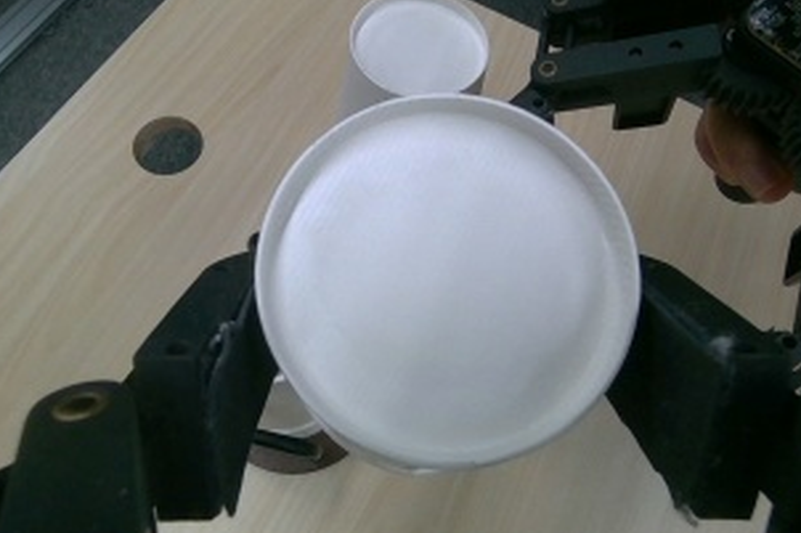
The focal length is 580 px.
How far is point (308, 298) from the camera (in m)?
0.082
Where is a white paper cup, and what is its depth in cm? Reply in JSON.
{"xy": [446, 274], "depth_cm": 8.1}
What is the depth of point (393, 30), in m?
0.226
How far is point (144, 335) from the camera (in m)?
0.370
